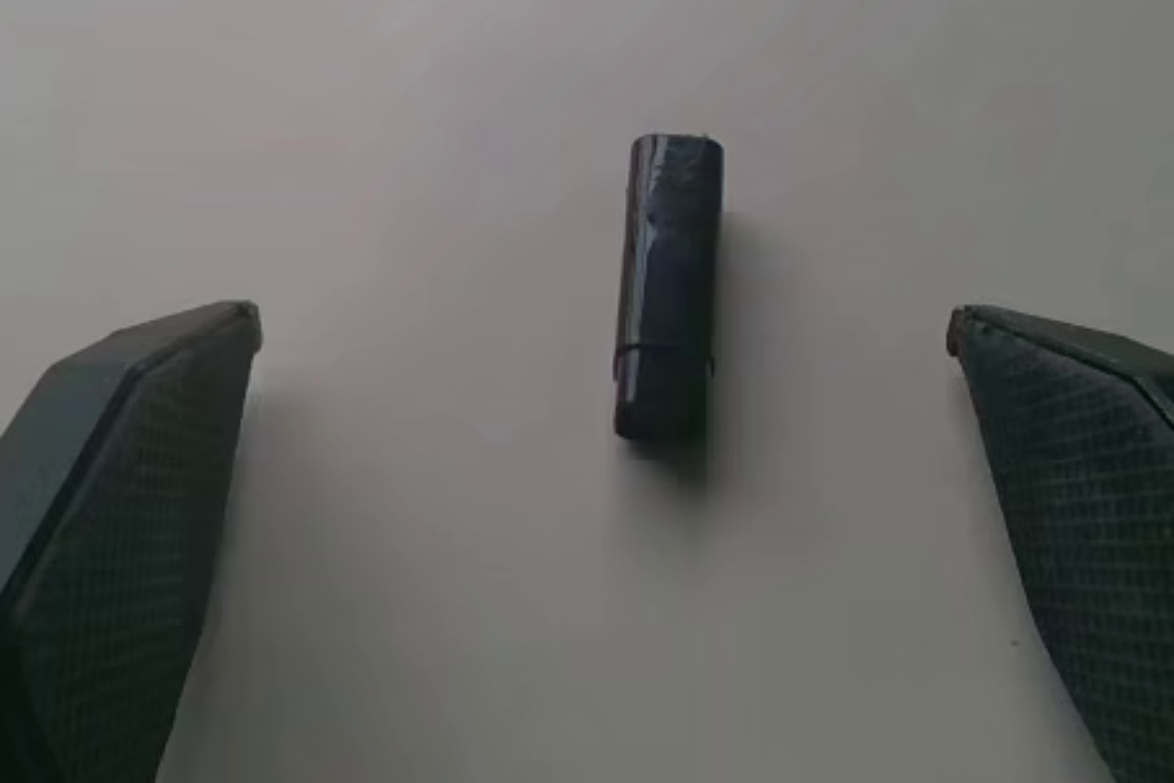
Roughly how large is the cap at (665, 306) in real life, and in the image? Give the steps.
True span: about 3.1 cm
Edges: (658, 442), (676, 135)
Span in the image = sqrt((676 - 658)^2 + (442 - 135)^2) = 308 px
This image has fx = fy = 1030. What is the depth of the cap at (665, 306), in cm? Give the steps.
Depth = focal length * true span / span in the image = 1030 * 3.1 / 308 = 10.4 cm
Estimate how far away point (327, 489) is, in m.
0.100
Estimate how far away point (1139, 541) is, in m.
0.071
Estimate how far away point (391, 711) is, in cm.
8.9
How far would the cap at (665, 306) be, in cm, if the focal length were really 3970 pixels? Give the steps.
Depth = focal length * true span / span in the image = 3970 * 3.1 / 308 = 40.0 cm
